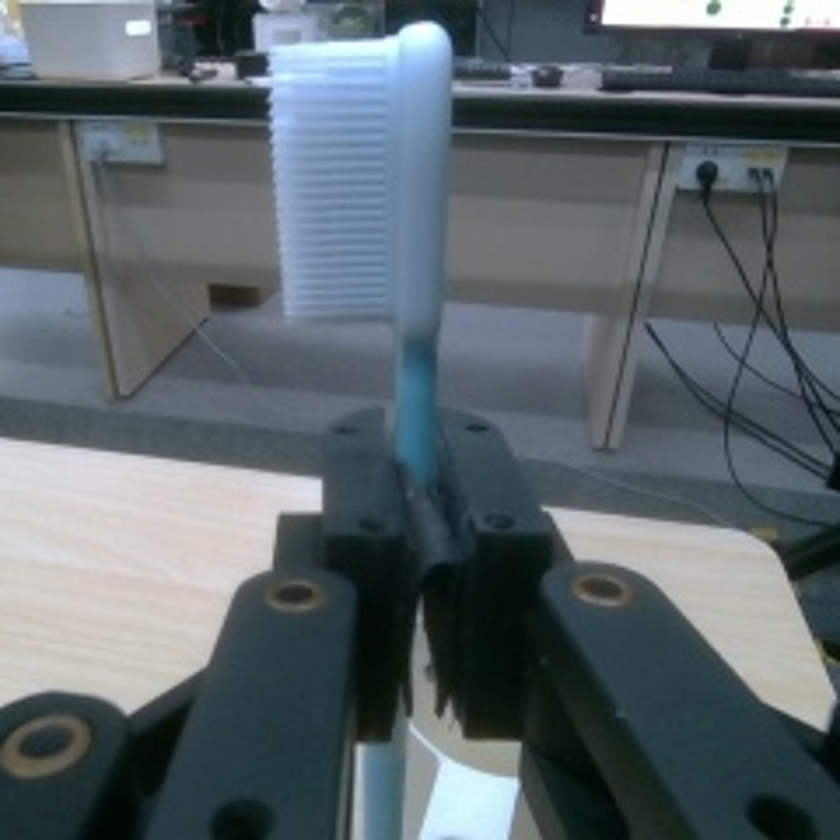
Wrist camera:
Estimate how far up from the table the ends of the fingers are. 23.8 cm.
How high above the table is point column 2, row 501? 0.0 cm.
